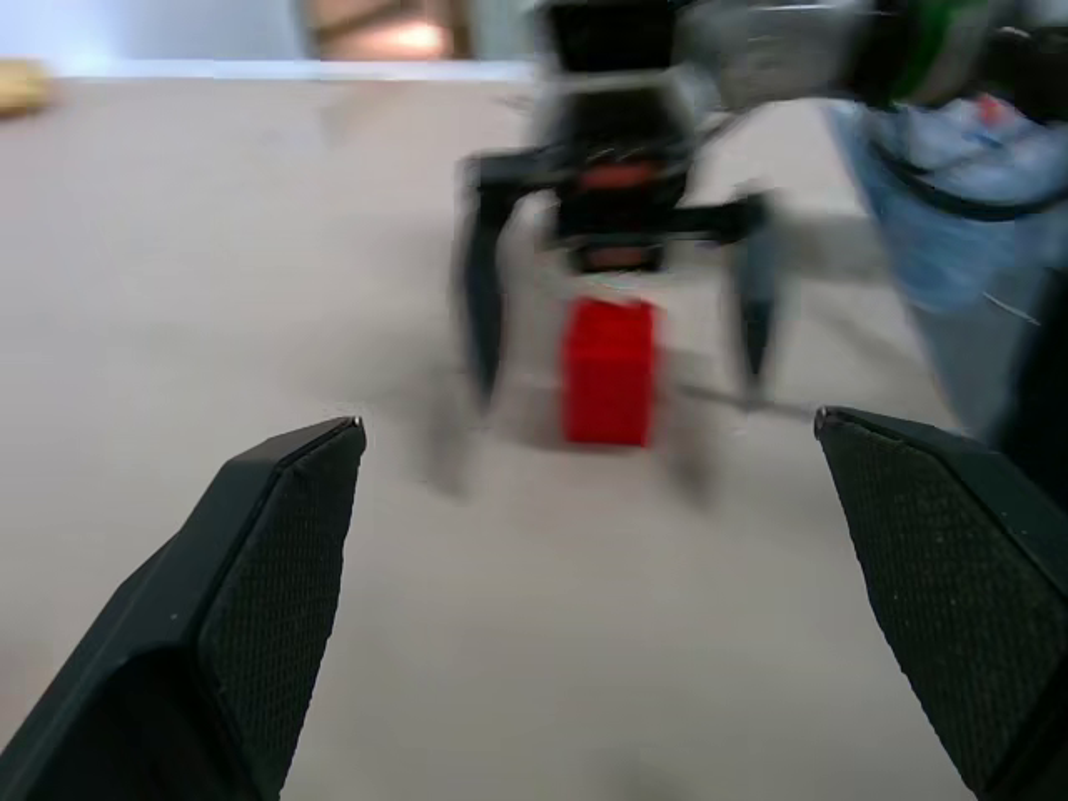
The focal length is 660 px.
> Along whichever side is longest, how long is the red cube? Tell me briefly.
In real life, the red cube is about 4.7 cm long.
> Could you tell me the width of the red cube? Tell me briefly.
The breadth of the red cube is about 2.9 cm.
